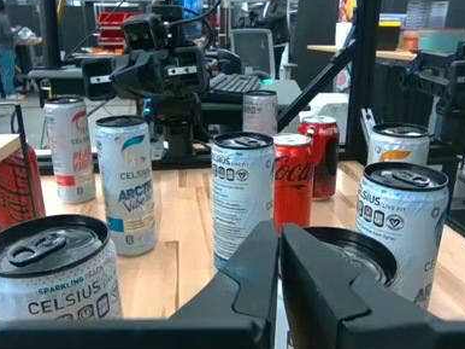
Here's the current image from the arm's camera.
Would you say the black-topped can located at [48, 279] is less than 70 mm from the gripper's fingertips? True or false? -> False
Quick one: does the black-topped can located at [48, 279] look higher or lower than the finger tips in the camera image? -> Lower
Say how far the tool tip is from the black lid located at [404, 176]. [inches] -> 7 in
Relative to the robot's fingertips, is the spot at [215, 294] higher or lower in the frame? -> Lower
